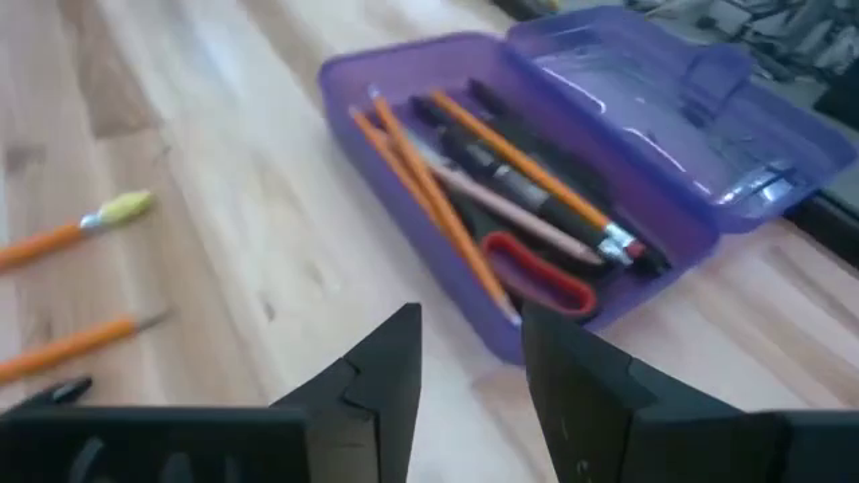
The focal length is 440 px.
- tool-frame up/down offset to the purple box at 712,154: up: 0.7 cm
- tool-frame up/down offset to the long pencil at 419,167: up: 1.0 cm
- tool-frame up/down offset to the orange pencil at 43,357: down: 4.9 cm
